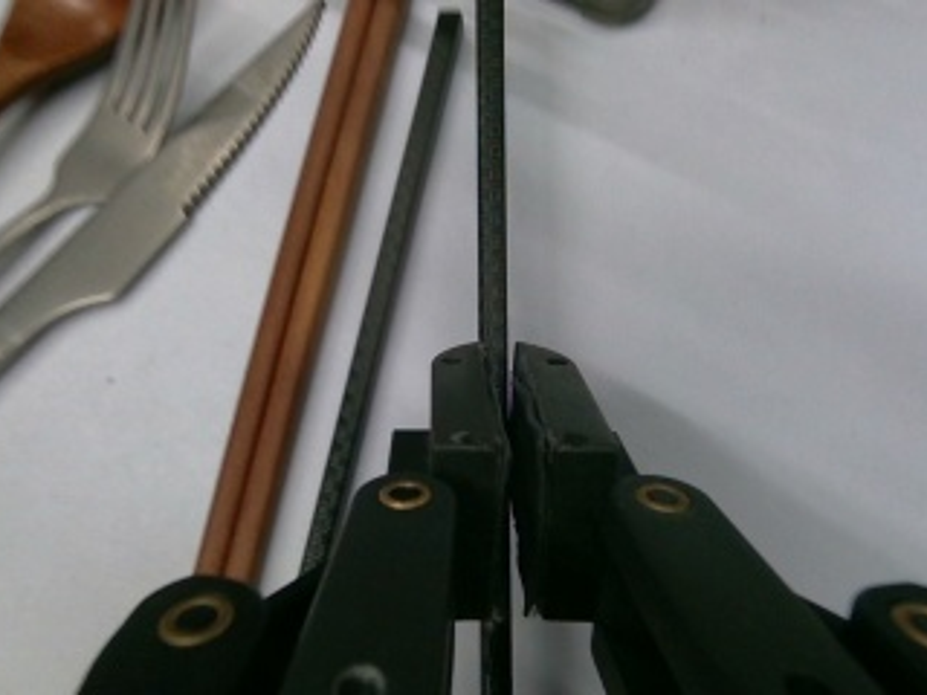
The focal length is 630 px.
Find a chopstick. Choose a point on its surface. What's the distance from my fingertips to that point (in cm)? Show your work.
Where the fingertips would meet: at (483, 384), depth ~ 11.2 cm
Chopstick: at (328, 180), depth ~ 14.5 cm
Forward = object depth - fingertip depth = 14.5 - 11.2 = 3.3 cm
Right of the fingertips ~ -3.3 cm
Down from the fingertips ~ -4.5 cm
Straight-line distance = sqrt(forward**2 + right**2 + down**2) = sqrt(3.3**2 + (-3.3)**2 + (-4.5)**2) = 6.5 cm
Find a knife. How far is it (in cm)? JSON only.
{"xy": [117, 244], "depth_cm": 14.7}
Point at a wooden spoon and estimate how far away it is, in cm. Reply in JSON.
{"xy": [56, 36], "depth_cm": 16.0}
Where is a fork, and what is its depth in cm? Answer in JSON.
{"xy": [117, 143], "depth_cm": 15.8}
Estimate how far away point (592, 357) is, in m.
0.127
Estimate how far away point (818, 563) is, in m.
0.110
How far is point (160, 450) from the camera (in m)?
0.130
